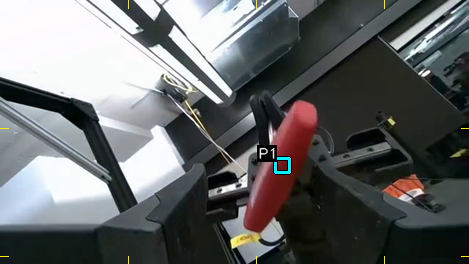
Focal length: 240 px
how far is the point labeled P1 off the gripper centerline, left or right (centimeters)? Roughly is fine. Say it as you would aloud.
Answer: One centimetre to the right.
